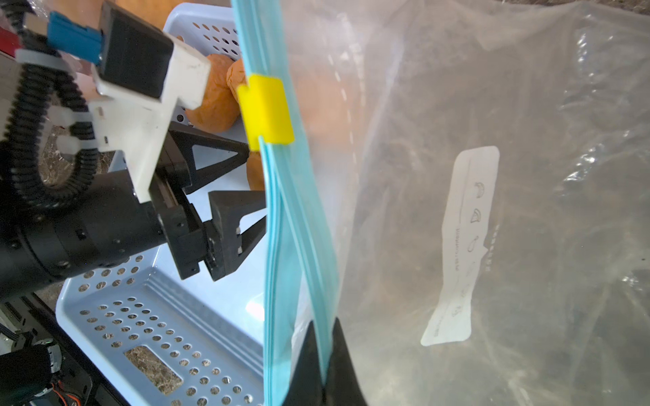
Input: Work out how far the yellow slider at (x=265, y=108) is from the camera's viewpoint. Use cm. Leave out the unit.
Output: 6.8
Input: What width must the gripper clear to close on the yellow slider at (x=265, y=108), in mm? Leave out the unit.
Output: 15
